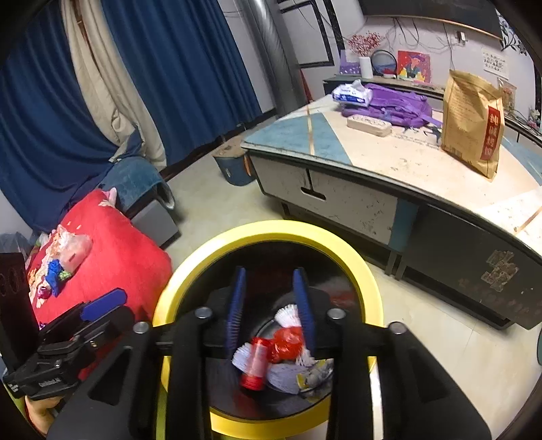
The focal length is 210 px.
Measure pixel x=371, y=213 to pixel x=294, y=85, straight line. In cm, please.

~192.6 cm.

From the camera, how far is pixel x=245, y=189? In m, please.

~1.320 m.

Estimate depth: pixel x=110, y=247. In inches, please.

~10.1 in.

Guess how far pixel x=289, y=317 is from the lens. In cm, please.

~40.6 cm.

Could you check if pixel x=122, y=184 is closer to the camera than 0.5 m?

No.

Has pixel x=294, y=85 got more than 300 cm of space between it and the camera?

No.

